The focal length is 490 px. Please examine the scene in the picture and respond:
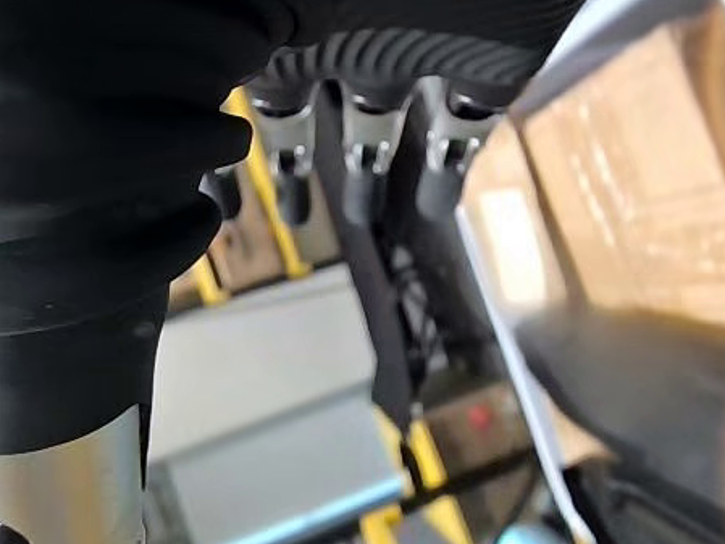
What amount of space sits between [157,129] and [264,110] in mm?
82

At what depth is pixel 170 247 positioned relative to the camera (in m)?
0.062

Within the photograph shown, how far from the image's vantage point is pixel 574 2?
0.268ft

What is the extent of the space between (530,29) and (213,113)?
5.7cm

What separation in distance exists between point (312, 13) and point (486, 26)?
0.034m

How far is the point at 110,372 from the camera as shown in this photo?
6.7 cm

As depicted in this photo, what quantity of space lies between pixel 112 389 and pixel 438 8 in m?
0.076

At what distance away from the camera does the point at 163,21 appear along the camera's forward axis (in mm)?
47

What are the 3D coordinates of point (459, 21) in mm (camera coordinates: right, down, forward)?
(15, -40, 81)

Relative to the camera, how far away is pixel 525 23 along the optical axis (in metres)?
0.083

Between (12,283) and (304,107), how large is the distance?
0.095 metres

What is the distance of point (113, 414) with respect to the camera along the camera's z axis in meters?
0.071

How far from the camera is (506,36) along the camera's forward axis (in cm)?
8.6

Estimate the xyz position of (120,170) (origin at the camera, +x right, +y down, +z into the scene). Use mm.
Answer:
(-26, -11, 50)

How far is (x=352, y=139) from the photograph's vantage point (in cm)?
15.1

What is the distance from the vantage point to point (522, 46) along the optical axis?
90 mm

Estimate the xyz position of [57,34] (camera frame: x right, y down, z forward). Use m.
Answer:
(-0.027, -0.021, 0.040)
